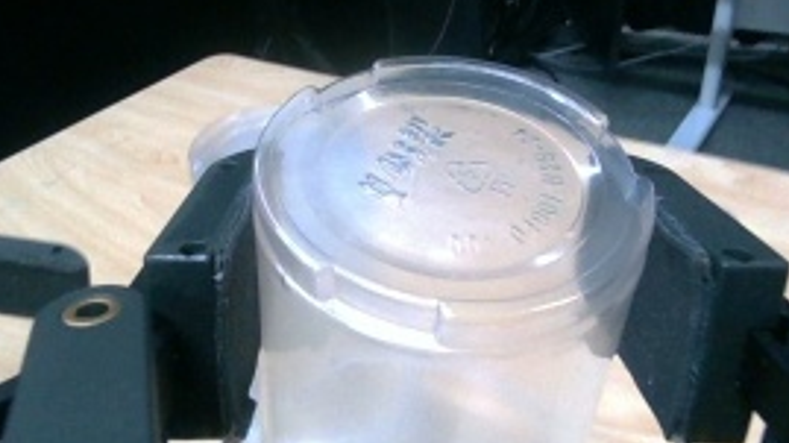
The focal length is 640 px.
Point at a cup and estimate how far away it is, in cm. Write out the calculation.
Pixel: (453, 200)
Endpoints: (258, 289), (627, 293)
Apparent size = √((627 − 258)² + (293 − 289)²) = 369 px
True size ≈ 4.4 cm
Distance = focal length × true size ÷ apparent size = 640 × 4.4 ÷ 369 = 7.6 cm
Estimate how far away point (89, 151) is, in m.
0.59
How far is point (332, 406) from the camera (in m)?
0.08
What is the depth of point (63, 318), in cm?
6.5
